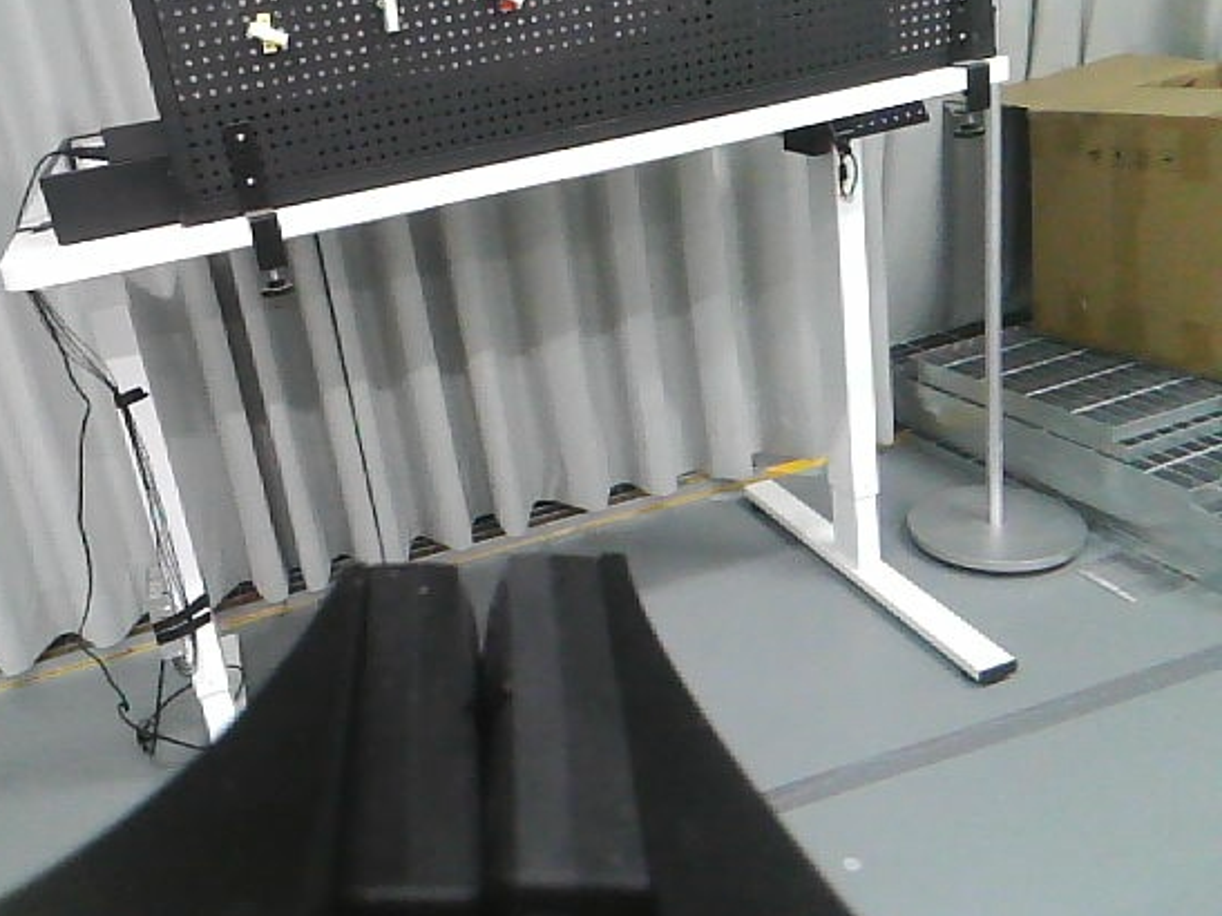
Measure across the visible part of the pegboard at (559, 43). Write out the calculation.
Real span ≈ 99.5 cm
Opposite edges: (144, 43), (990, 43)
Span in the image = 990 - 144 = 846 px
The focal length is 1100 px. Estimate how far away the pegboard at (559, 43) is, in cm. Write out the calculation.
Distance from the camera = focal length · real span / span in the image = 1100 · 99.5 / 846 = 129.4 cm
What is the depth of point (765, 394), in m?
2.242
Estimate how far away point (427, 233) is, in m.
1.937
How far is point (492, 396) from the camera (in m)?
2.022
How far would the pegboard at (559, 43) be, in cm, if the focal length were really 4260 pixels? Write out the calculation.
Distance from the camera = focal length · real span / span in the image = 4260 · 99.5 / 846 = 501.0 cm
